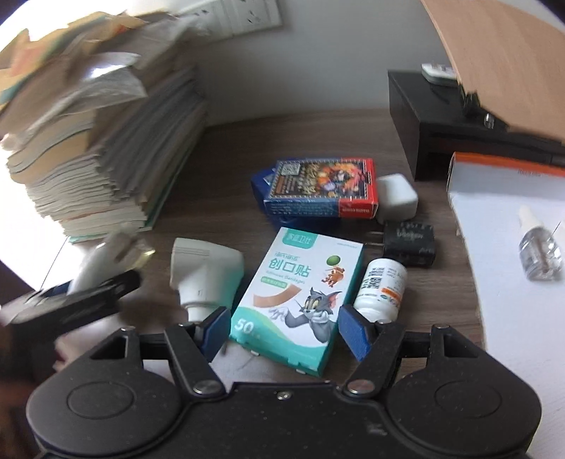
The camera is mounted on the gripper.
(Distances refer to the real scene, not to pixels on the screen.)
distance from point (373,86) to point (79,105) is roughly 41.8 centimetres
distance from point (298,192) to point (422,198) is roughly 13.7 centimetres
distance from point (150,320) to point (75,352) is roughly 12.2 centimetres
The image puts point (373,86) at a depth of 36.3 centimetres.
